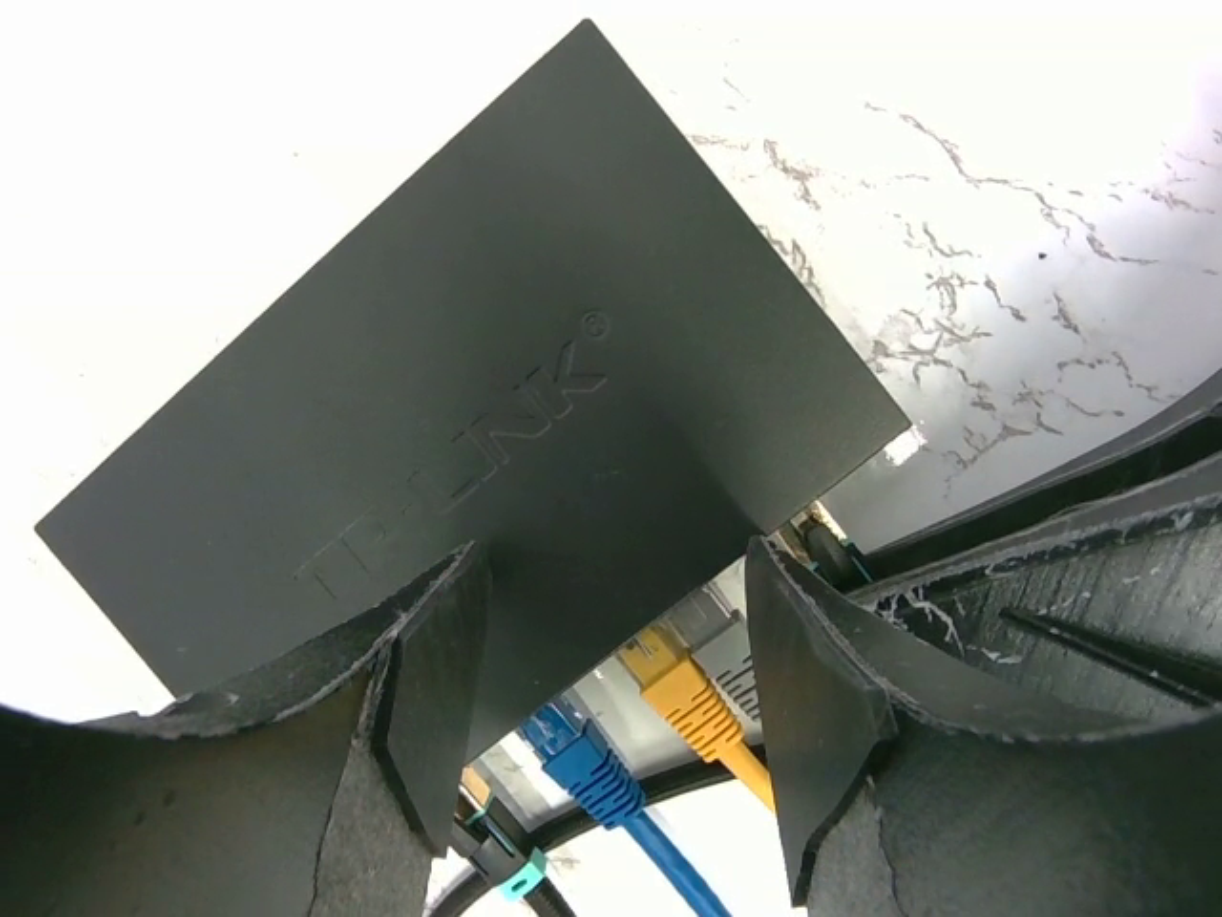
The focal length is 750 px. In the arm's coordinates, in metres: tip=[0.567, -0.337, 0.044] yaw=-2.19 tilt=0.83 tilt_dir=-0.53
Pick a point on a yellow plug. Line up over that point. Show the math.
Yellow plug: at (676, 686)
Spot straight below the gripper: (614, 554)
Error right in the picture ≈ 0.012 m
Error up in the picture ≈ -0.029 m
Picture right, in the arm's axes = (cos(yaw), sin(yaw)) = (cos(-2.19), sin(-2.19)) = (-0.580, -0.814)
Picture up, in the arm's axes = (-sin(yaw), cos(yaw)) = (0.814, -0.580)
Move = error right × picture right + error up × picture up = 0.012 × (-0.580, -0.814) + (-0.029) × (0.814, -0.580) = (-0.031, 0.007) m
New position = tip + move = (0.567, -0.337) + (-0.031, 0.007) = (0.536, -0.330) m
Length of the move = √((-0.031)² + 0.007²) = 0.032 m
Lined up before moving (within 0.02 m)? 0.032 ≥ 0.02, so no
